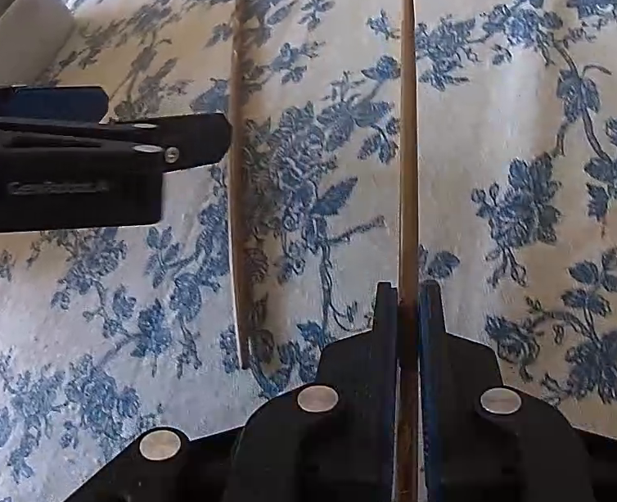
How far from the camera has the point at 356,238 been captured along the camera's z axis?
17.1 centimetres

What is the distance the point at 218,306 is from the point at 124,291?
0.150 ft

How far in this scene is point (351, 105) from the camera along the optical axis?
199mm

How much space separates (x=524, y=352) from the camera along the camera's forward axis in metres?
0.136

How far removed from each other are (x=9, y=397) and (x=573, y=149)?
0.254 metres

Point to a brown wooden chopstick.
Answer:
(408, 132)

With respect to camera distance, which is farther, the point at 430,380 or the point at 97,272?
the point at 97,272

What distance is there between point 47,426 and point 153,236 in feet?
0.307

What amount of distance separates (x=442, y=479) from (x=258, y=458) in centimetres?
2.8

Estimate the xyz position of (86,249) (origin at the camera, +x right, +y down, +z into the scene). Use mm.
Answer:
(-101, 2, 213)

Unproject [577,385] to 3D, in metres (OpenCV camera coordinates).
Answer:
(0.074, 0.041, 0.126)

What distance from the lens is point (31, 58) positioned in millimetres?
296

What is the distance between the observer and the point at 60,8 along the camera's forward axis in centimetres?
30.6

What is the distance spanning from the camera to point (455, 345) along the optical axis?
0.320 ft

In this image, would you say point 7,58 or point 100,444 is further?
point 7,58

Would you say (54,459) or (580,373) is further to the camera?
(54,459)

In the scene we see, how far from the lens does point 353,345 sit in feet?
0.331

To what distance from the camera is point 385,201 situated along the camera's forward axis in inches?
6.85
